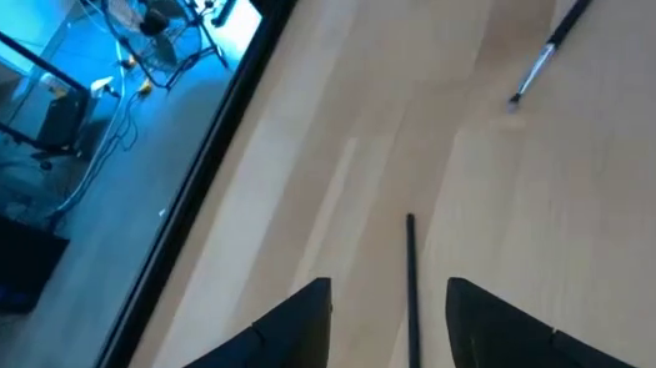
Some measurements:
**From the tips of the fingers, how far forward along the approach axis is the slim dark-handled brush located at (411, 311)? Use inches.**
About 4.8 inches.

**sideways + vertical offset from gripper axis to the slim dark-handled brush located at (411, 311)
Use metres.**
Right 0.026 metres, down 0.078 metres.

